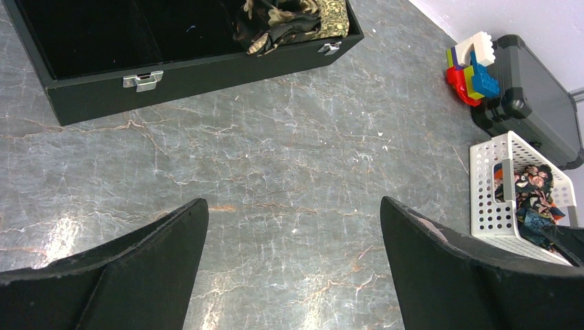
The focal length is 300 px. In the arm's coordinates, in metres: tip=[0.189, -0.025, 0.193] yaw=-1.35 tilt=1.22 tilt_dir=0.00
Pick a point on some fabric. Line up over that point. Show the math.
Fabric: at (274, 22)
Spot straight below the gripper: (199, 228)
Offset right in the image ≈ 0.030 m
Offset up in the image ≈ 0.189 m
Image right, in the arm's axes = (cos(yaw), sin(yaw)) = (cos(-1.35), sin(-1.35)) = (0.219, -0.976)
Image up, in the arm's axes = (-sin(yaw), cos(yaw)) = (0.976, 0.219)
Move = offset right × image right + offset up × image up = 0.030 × (0.219, -0.976) + 0.189 × (0.976, 0.219) = (0.191, 0.012) m
Target = tip + move = (0.189, -0.025) + (0.191, 0.012) = (0.380, -0.013) m
Length of the move = √(0.191² + 0.012²) = 0.191 m
Lined up before the move (within 0.02 m)? 0.191 ≥ 0.02, so no
